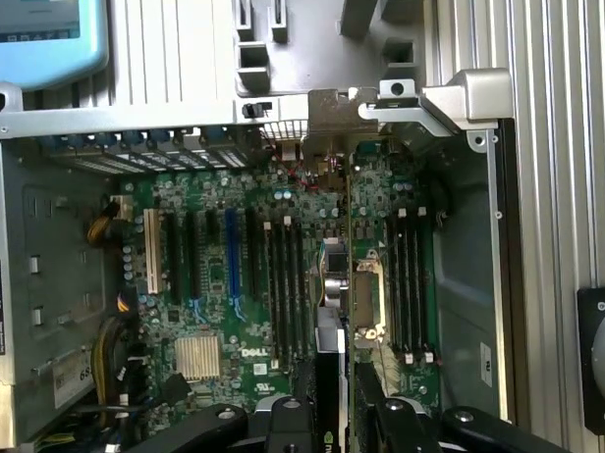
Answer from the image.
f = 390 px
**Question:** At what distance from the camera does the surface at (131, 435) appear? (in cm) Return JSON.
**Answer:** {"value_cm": 35.4}

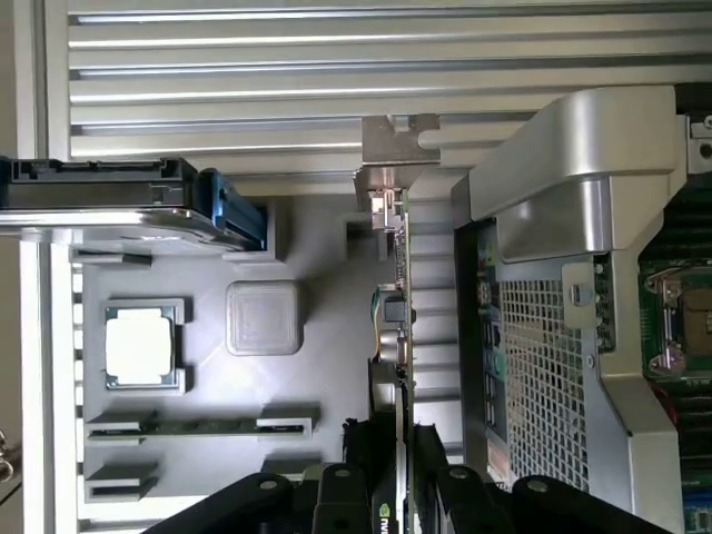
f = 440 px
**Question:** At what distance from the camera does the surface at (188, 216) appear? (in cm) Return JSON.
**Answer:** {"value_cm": 16.9}

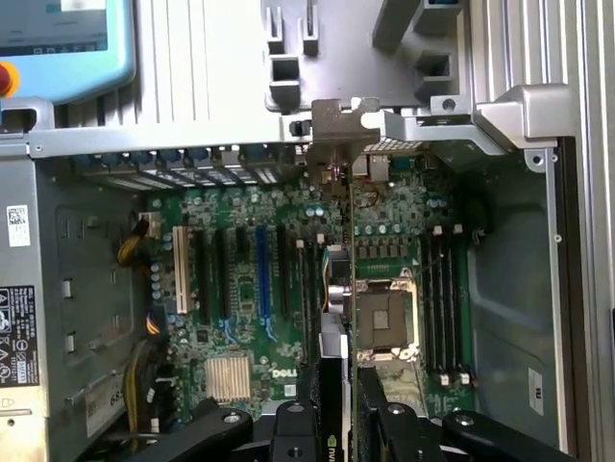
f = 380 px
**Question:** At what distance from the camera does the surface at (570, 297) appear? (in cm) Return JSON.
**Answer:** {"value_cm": 23.4}

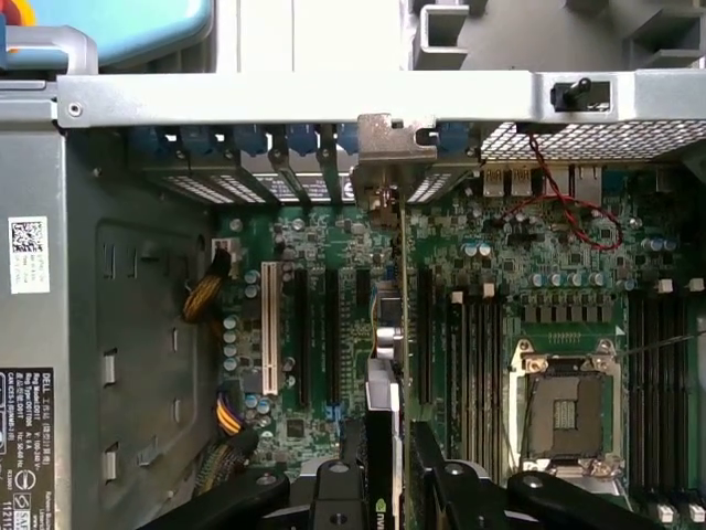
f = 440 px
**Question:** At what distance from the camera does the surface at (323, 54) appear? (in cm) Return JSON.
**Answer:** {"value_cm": 31.1}

